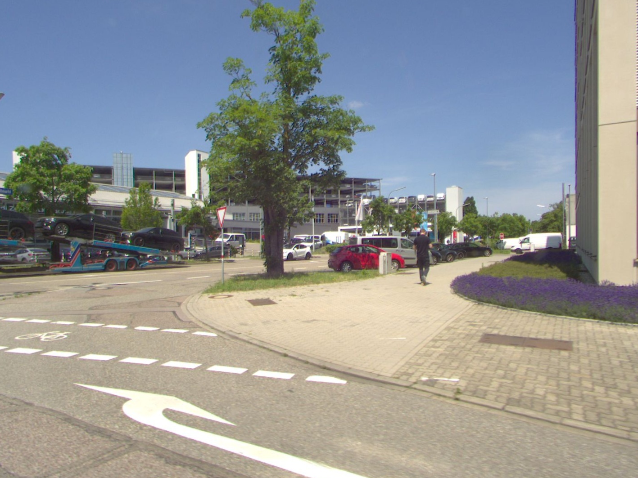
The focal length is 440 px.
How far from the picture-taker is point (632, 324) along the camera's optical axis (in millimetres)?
7843

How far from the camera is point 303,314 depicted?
10.1 meters

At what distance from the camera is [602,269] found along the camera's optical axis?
11.3 metres

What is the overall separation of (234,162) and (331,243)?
52.0 m

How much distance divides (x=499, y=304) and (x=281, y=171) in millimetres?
12196

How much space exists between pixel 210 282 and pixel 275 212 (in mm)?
4227

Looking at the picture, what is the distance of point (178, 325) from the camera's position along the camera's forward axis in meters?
9.13

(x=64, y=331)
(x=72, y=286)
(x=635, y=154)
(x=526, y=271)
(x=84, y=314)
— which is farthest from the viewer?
(x=72, y=286)

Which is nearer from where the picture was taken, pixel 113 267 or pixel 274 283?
pixel 274 283

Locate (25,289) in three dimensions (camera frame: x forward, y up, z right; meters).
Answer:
(16.00, -1.81, -10.99)

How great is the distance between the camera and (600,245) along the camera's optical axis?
13807 millimetres

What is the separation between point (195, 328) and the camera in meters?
9.04

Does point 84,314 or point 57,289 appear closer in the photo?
point 84,314

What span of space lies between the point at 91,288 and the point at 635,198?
17063 mm

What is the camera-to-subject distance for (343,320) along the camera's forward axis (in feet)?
30.0

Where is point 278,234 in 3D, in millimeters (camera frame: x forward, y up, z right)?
(18886, 166, -1752)

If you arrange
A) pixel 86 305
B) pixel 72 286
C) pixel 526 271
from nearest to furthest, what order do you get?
pixel 86 305 < pixel 526 271 < pixel 72 286

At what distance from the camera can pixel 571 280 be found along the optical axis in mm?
11625

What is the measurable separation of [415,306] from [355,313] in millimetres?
1555

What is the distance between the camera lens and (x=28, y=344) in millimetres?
7069

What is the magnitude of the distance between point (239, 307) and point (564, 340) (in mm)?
7309

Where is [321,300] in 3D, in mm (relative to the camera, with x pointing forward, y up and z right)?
(12000, -1618, 59)

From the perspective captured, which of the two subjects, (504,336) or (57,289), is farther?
(57,289)
